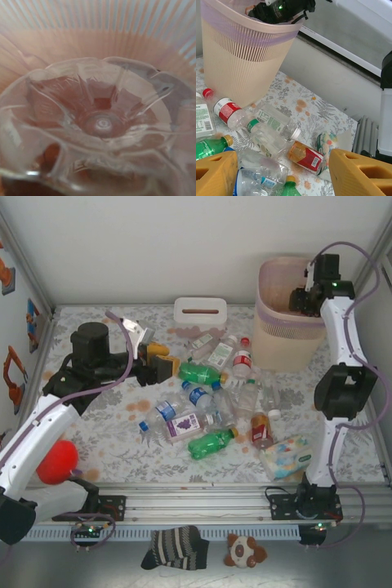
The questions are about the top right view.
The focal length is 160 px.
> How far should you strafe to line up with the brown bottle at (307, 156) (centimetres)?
6.8 centimetres right
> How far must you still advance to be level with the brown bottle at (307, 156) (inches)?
10.0 inches
